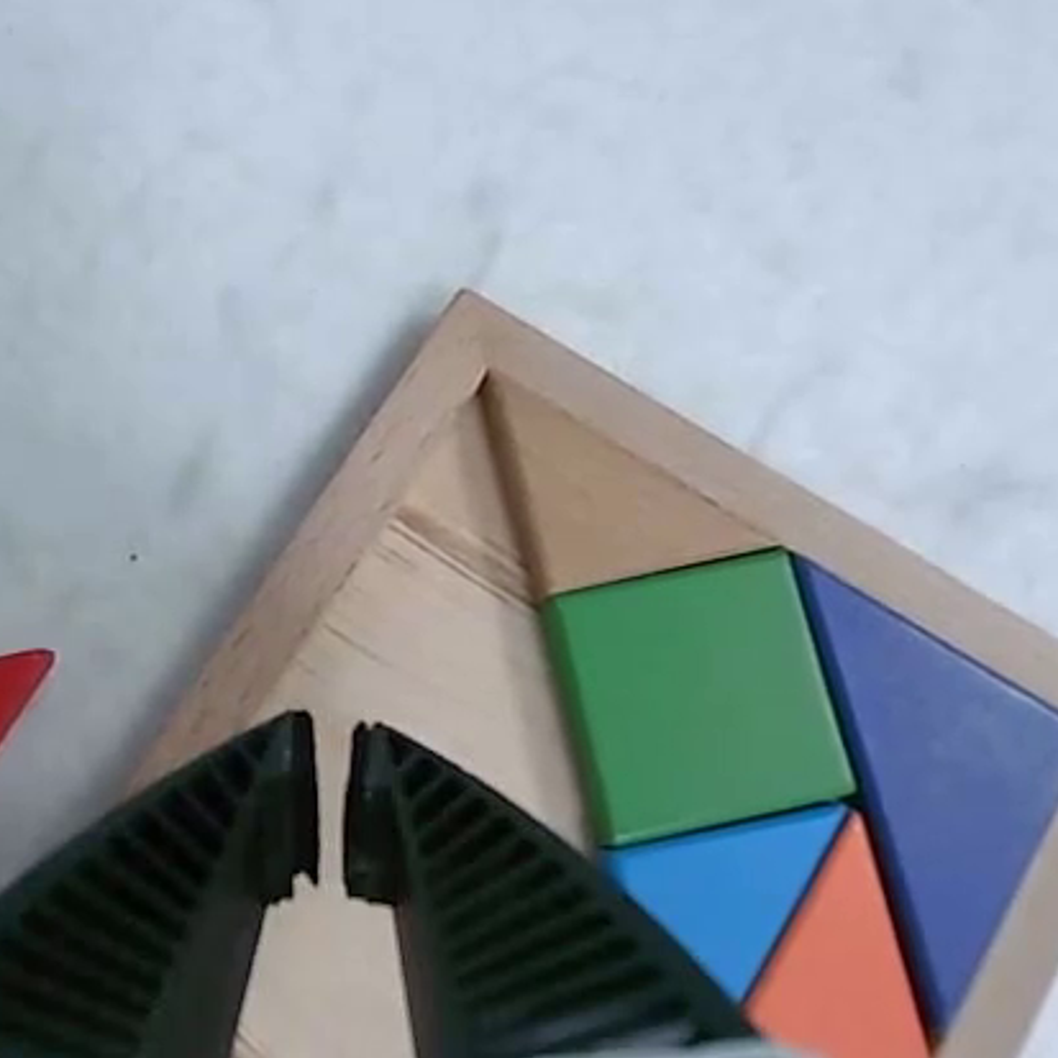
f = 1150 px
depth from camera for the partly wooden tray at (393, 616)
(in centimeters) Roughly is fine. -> 16 centimetres
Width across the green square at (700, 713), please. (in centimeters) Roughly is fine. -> 3 centimetres
